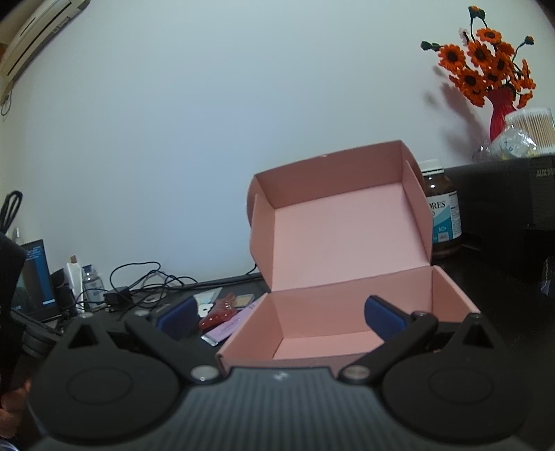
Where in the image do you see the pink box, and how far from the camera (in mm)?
(347, 278), 238 mm

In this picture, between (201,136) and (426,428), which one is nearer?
(426,428)

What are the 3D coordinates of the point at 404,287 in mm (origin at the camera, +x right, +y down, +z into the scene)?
(119, 49, 219)

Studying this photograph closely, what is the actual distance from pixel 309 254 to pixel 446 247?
256mm

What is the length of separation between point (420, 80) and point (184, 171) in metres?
0.65

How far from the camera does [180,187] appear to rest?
1.991 ft

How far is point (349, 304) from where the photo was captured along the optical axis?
0.781 ft

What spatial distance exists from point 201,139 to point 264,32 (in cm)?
33.5

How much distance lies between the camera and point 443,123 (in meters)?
0.49

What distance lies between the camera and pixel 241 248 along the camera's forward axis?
60.7cm

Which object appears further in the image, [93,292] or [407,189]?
[93,292]

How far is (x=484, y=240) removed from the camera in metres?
0.33

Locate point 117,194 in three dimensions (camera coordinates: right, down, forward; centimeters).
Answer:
(-47.2, -12.3, 63.7)

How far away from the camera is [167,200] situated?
24.29 inches

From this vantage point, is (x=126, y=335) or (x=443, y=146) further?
(x=443, y=146)

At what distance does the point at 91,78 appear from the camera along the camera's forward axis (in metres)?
0.59

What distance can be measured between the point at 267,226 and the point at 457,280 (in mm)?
263

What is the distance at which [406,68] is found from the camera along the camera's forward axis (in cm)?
48.3
